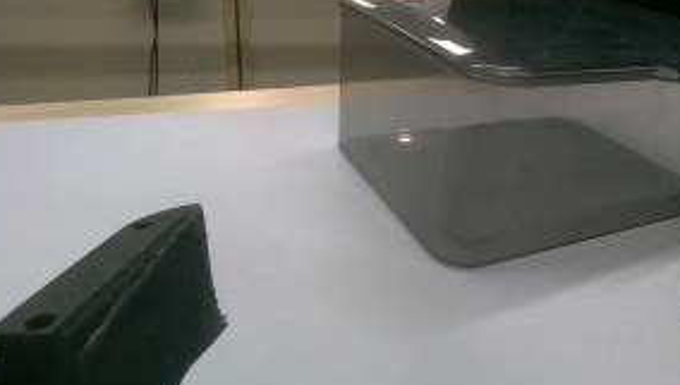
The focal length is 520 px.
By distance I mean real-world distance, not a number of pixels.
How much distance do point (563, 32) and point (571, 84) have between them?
63 mm

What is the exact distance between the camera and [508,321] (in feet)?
0.73

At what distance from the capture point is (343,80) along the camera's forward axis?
334 mm

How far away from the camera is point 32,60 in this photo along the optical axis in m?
1.33

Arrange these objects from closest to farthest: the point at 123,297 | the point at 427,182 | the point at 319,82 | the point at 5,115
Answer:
the point at 123,297, the point at 427,182, the point at 5,115, the point at 319,82

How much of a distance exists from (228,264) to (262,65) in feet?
4.58

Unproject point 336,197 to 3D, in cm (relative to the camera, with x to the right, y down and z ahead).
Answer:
(-0.1, 0.3, 31.1)

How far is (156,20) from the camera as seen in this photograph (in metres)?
1.38

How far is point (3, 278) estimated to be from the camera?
0.24 meters

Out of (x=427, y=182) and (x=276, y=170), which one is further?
(x=276, y=170)

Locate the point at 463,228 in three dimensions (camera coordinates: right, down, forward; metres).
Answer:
(0.059, 0.017, 0.242)

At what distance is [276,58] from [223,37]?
0.558 feet

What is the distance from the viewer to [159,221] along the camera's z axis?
87 millimetres

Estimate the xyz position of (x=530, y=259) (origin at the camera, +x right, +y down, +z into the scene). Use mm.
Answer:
(100, 35, 262)

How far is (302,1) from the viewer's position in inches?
59.97

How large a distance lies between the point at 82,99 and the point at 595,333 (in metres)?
1.45

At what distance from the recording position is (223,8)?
143.8 cm

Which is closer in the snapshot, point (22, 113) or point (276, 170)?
point (276, 170)

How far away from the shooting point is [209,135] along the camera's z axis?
37.5cm

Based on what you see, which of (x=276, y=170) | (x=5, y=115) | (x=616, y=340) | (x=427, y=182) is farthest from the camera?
(x=5, y=115)

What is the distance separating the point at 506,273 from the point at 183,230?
0.663 feet

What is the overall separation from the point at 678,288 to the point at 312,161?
22.6cm

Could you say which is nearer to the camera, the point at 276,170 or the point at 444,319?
the point at 444,319
